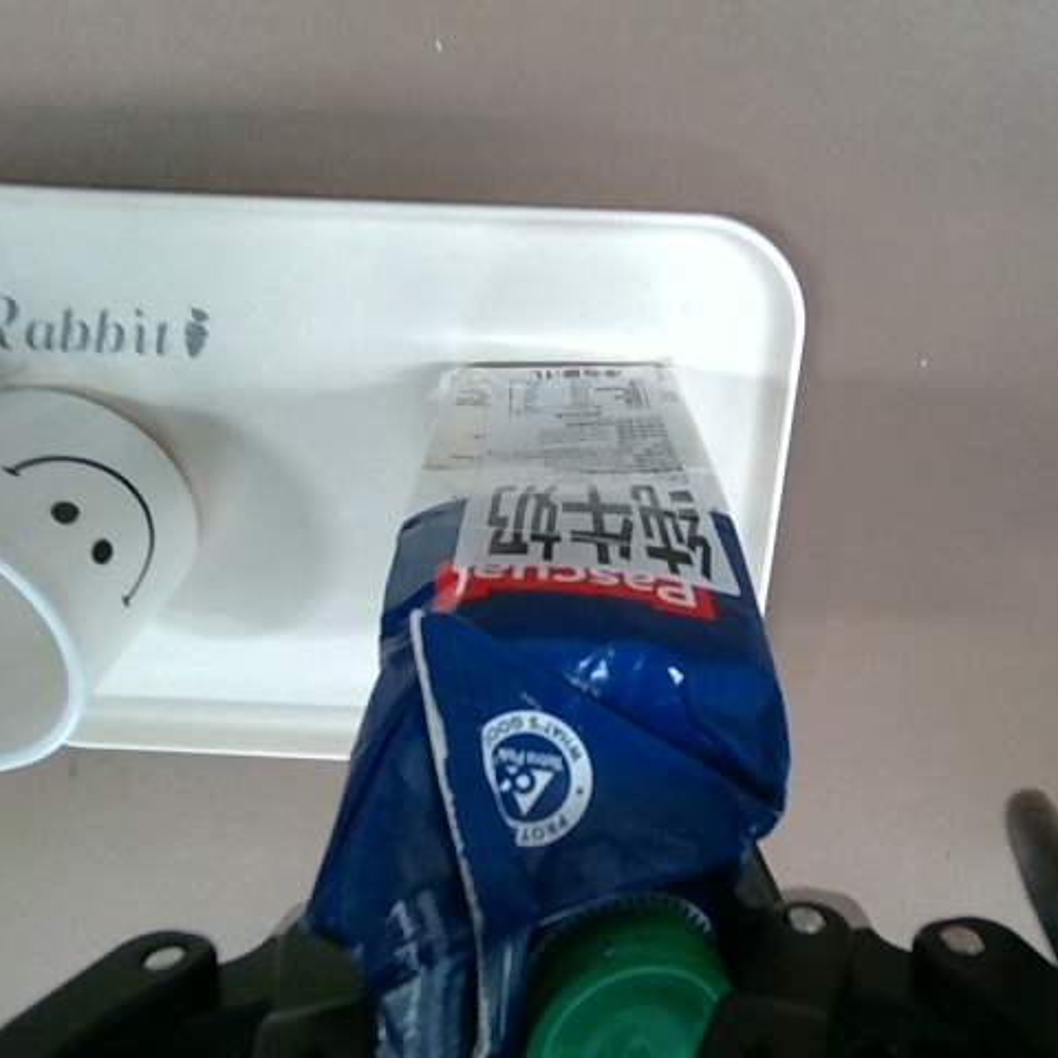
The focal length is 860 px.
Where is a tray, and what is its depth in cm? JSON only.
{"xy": [276, 336], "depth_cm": 27.2}
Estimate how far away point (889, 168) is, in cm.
24.9
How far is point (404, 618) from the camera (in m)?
0.128
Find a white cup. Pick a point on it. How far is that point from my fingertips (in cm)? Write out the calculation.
Where the fingertips would meet: at (581, 843), depth ≈ 16.4 cm
White cup: at (62, 516), depth ≈ 24.0 cm
Ahead = object depth − fingertip depth = 24.0 − 16.4 = 7.6 cm
Right of the fingertips ≈ -15.2 cm
Down from the fingertips ≈ -6.4 cm
Distance = √(ahead² + right² + down²) = √(7.6² + (-15.2)² + (-6.4)²) = 18.2 cm
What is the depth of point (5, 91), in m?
0.241
